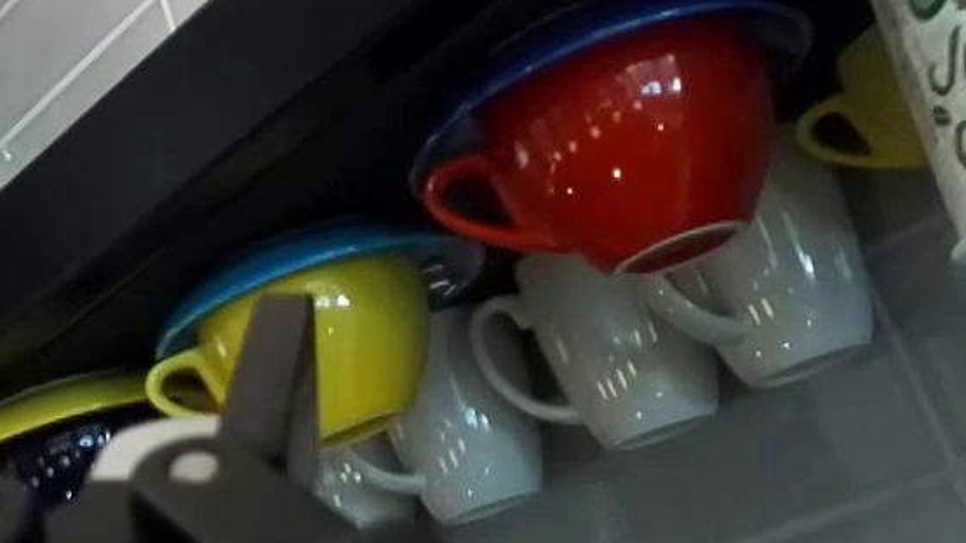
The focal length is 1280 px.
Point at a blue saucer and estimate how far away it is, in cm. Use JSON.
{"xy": [449, 270], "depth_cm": 51.7}
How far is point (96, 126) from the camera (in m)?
0.424
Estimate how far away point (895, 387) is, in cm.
59.5
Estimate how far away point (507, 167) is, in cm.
39.4
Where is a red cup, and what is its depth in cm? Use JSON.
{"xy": [618, 160], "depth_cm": 37.4}
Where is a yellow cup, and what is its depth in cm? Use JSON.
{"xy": [371, 296], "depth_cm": 46.7}
